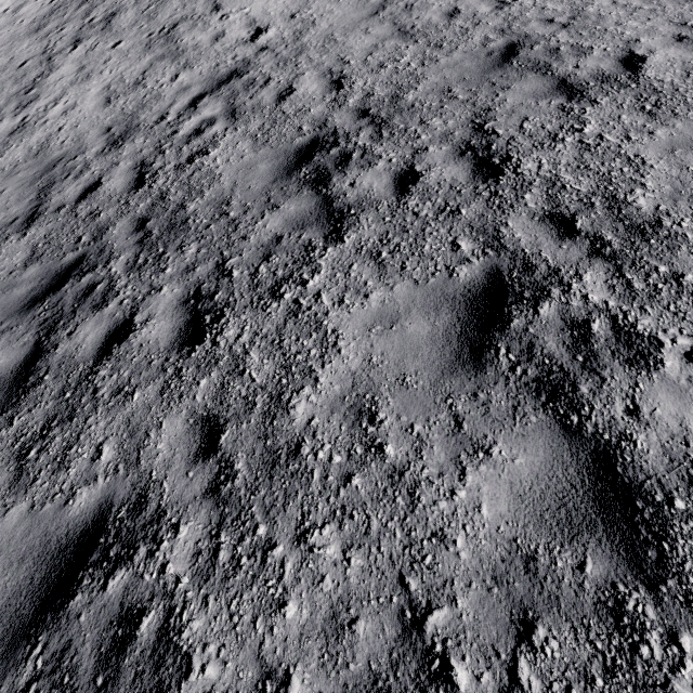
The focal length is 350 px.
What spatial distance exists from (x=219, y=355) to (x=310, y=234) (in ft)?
6.34

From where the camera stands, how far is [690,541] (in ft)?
6.75

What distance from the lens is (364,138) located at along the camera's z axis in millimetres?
5488

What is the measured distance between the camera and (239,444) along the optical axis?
2.99 meters

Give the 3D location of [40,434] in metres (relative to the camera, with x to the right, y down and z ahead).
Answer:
(-3.10, 0.89, 3.51)

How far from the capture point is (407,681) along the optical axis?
1.96 meters

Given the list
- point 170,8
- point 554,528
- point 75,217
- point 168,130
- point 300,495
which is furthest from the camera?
point 170,8

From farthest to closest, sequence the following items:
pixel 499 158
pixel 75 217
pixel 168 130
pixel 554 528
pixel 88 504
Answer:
pixel 168 130, pixel 75 217, pixel 499 158, pixel 88 504, pixel 554 528

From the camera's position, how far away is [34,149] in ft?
25.8

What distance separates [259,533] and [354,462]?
2.83ft

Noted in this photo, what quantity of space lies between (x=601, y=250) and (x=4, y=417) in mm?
6421

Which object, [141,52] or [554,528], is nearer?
[554,528]

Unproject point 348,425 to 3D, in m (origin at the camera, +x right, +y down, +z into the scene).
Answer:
(0.01, 0.66, 2.90)

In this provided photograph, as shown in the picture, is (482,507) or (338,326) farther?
(338,326)

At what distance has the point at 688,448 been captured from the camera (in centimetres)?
233

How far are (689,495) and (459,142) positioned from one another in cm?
471

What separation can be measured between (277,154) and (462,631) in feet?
21.0

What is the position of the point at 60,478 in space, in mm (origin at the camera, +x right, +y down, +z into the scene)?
(-2622, 1204, 3172)

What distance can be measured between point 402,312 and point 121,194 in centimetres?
570

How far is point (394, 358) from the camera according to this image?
3.16m

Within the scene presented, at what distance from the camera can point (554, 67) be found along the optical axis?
5.52 metres

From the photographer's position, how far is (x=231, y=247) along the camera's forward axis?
4.59 meters

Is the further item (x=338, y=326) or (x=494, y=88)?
(x=494, y=88)
